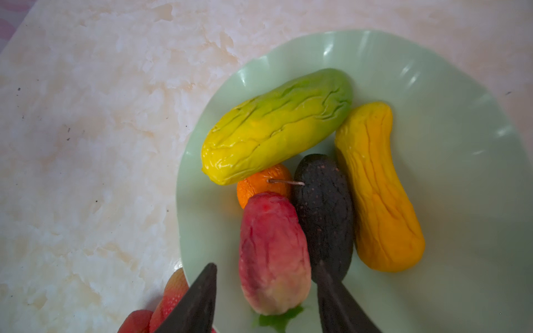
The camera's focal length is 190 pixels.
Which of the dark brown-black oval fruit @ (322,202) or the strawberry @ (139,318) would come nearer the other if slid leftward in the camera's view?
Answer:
the dark brown-black oval fruit
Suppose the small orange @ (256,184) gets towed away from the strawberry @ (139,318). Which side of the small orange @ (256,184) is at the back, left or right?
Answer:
left
